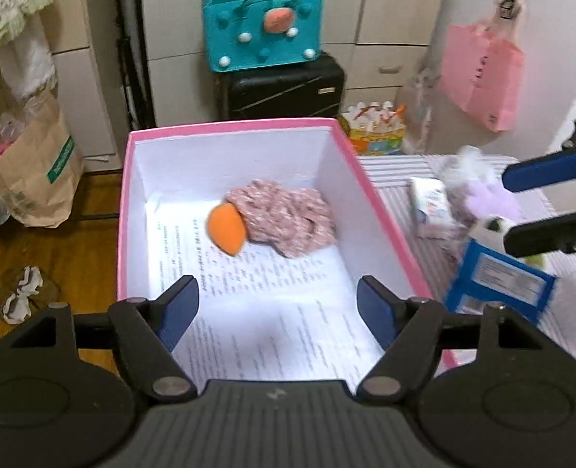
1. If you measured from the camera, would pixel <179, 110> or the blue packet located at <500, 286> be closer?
the blue packet located at <500, 286>
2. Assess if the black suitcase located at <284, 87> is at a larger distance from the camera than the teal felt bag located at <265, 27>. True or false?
true
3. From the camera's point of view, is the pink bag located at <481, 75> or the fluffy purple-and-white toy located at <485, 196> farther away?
the pink bag
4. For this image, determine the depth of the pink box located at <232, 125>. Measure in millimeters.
around 325 millimeters
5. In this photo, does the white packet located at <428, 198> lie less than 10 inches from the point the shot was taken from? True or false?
false
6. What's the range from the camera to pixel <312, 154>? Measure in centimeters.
around 37.8 centimeters
